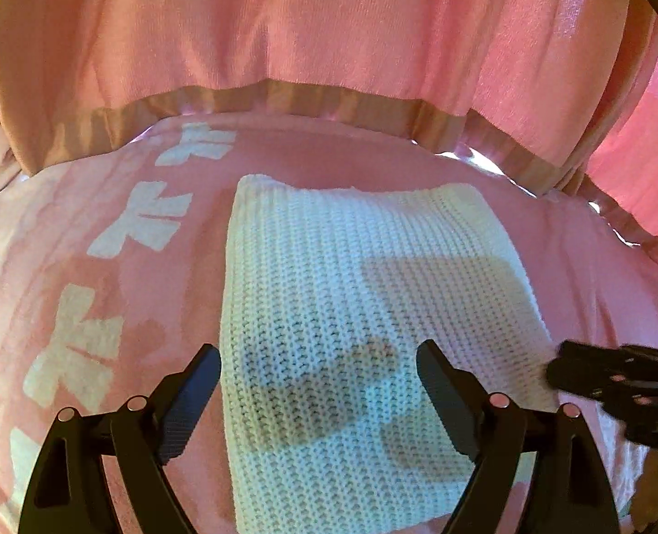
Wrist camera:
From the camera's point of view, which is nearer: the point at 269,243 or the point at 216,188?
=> The point at 269,243 is closer to the camera.
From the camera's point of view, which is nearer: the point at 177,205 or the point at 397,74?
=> The point at 177,205 is closer to the camera.
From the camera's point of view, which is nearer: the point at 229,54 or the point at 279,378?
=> The point at 279,378 is closer to the camera.
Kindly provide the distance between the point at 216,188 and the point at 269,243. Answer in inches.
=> Approximately 4.6 inches.
